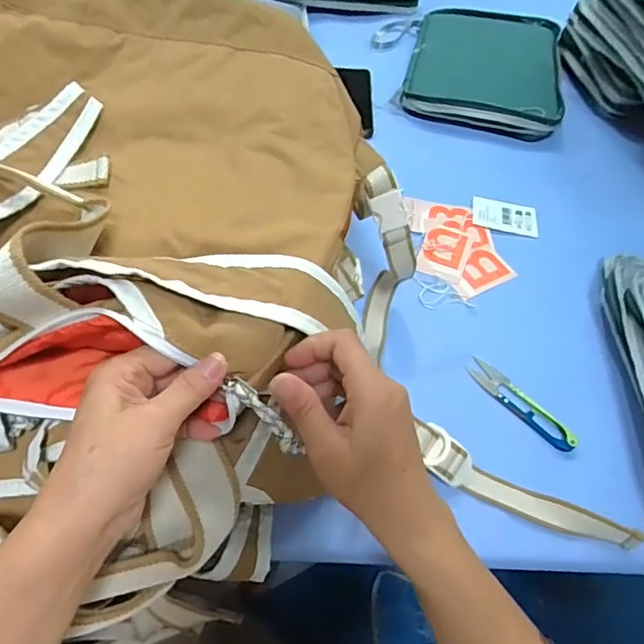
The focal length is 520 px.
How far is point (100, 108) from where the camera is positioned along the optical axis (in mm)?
423

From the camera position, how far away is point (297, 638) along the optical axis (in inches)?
40.69

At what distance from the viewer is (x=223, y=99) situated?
0.44 metres

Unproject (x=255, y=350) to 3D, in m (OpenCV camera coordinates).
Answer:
(-0.039, 0.017, 0.308)

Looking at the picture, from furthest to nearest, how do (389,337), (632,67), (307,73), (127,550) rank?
(632,67)
(389,337)
(307,73)
(127,550)

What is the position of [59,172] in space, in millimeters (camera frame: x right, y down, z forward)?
(-198, -112, 392)

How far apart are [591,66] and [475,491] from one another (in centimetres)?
72.6

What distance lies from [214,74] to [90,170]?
0.14 metres

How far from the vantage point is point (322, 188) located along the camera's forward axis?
412mm

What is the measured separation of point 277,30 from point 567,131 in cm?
59.2

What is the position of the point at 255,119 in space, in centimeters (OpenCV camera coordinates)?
(-5.6, -16.9, 43.4)

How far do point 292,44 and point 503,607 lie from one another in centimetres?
46.9

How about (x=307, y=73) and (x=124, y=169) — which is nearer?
(x=124, y=169)

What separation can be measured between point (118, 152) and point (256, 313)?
0.21 meters

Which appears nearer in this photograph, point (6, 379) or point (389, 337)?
point (6, 379)

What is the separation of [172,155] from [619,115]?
0.70m

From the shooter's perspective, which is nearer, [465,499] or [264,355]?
[264,355]

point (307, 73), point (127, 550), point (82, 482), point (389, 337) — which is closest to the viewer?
point (82, 482)

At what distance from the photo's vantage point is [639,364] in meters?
0.48

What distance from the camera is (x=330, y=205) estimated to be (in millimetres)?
401

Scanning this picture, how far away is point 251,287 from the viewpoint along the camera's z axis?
1.032ft

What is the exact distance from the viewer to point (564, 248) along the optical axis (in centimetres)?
64.1

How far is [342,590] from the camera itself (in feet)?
3.39
